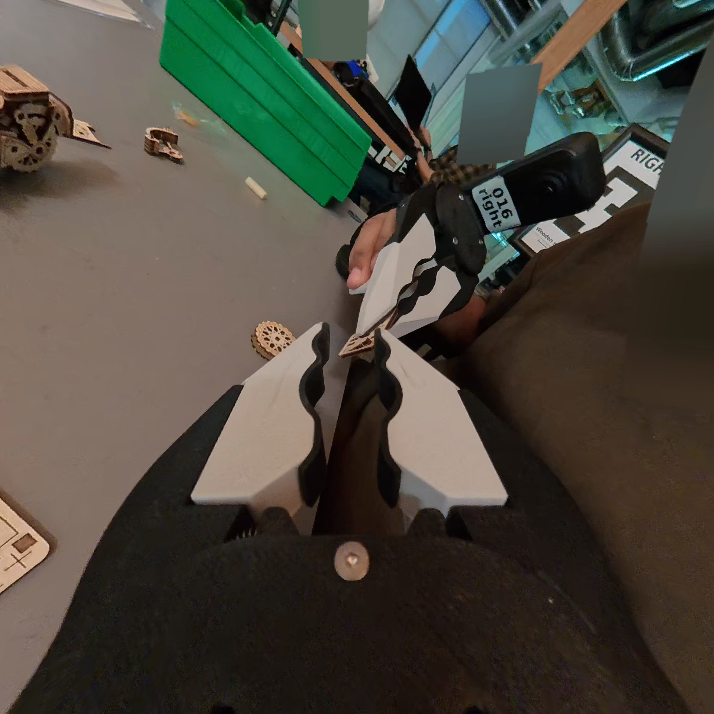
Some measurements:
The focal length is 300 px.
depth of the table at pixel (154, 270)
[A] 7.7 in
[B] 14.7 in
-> A
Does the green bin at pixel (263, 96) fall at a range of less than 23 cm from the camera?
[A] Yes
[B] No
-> B
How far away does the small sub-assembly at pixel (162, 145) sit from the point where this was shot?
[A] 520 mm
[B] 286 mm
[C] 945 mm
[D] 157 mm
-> B
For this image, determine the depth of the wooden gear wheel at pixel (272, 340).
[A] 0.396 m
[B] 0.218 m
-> B
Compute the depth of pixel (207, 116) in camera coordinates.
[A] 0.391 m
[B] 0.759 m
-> A
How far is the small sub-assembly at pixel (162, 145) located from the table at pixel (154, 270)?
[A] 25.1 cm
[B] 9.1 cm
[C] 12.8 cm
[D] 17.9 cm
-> D
